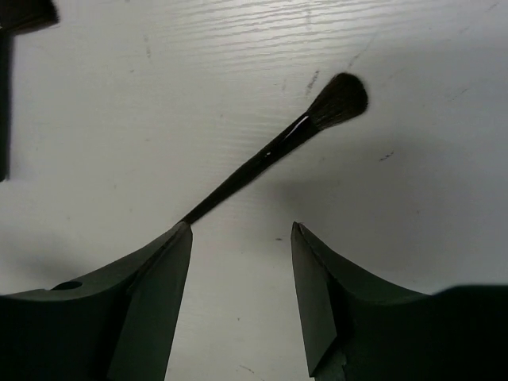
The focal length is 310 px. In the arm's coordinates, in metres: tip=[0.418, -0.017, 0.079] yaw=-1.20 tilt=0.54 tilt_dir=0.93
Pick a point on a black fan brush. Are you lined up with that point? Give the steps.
Black fan brush: pixel (343, 101)
Spot straight below the gripper: (275, 179)
Gap right in the picture ≈ 0.037 m
Gap up in the picture ≈ 0.053 m
Picture right, in the arm's axes = (cos(yaw), sin(yaw)) = (cos(-1.20), sin(-1.20)) = (0.362, -0.932)
Picture up, in the arm's axes = (-sin(yaw), cos(yaw)) = (0.932, 0.362)
Move = gap right · picture right + gap up · picture up = 0.037 · (0.362, -0.932) + 0.053 · (0.932, 0.362) = (0.063, -0.015) m
New position = tip + move = (0.418, -0.017) + (0.063, -0.015) = (0.481, -0.032) m
Distance to move = √(0.063² + (-0.015)²) = 0.065 m
Lined up (within 0.02 m)? 0.065 ≥ 0.02, so no
